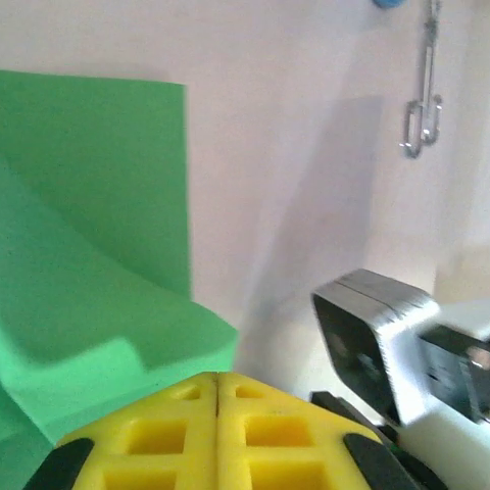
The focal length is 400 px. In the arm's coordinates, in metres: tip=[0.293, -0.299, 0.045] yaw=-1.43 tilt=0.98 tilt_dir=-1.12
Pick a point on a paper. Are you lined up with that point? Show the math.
Paper: pixel (39, 236)
Where the gripper would land if lowered straight down: (148, 367)
Error right in the image ≈ -0.024 m
Error up in the image ≈ 0.039 m
Image right, in the arm's axes = (cos(yaw), sin(yaw)) = (cos(-1.43), sin(-1.43)) = (0.140, -0.990)
Image up, in the arm's axes = (-sin(yaw), cos(yaw)) = (0.990, 0.140)
Move = error right × image right + error up × image up = -0.024 × (0.140, -0.990) + 0.039 × (0.990, 0.140) = (0.035, 0.029) m
New position = tip + move = (0.293, -0.299) + (0.035, 0.029) = (0.328, -0.270) m
Length of the move = √(0.035² + 0.029²) = 0.045 m
Lined up (within 0.02 m)? 0.045 ≥ 0.02, so no
